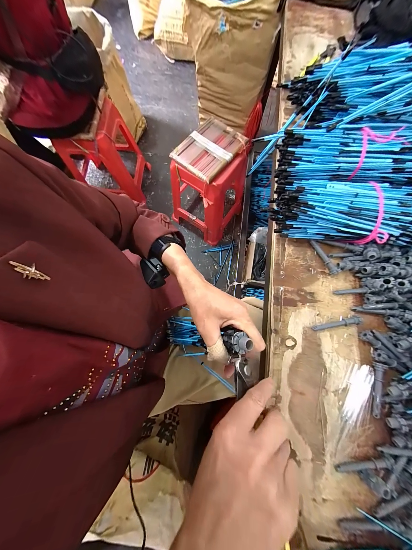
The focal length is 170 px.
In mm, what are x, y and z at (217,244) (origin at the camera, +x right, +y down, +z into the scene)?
(80, -217, 1255)

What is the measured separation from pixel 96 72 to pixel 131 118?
0.736m

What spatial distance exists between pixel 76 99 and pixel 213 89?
2.278ft

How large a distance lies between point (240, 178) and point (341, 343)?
1071 millimetres

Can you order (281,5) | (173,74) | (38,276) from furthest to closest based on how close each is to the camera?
(173,74) > (281,5) > (38,276)

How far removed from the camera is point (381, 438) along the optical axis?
327mm

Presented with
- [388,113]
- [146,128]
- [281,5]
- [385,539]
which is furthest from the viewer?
[146,128]

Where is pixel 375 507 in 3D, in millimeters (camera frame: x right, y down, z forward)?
(291, 399, 301)

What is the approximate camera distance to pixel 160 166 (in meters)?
1.463

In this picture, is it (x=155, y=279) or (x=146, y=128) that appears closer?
(x=155, y=279)

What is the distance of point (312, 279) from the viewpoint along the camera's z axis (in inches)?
15.36

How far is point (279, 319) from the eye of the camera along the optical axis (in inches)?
14.45

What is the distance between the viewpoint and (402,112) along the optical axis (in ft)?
1.173

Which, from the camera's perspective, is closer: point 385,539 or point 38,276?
point 38,276

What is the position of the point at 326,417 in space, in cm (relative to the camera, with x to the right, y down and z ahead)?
(22.9, 27.0, 33.1)

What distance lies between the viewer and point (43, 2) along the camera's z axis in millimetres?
565

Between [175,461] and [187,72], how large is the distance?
9.272 ft

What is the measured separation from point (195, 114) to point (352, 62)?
165.7 cm

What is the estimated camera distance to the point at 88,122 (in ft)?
2.725

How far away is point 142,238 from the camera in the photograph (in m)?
0.310

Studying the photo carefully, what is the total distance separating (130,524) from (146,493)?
4.9 cm

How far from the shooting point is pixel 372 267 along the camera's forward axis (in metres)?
0.373

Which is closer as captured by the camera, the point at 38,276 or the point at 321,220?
the point at 38,276
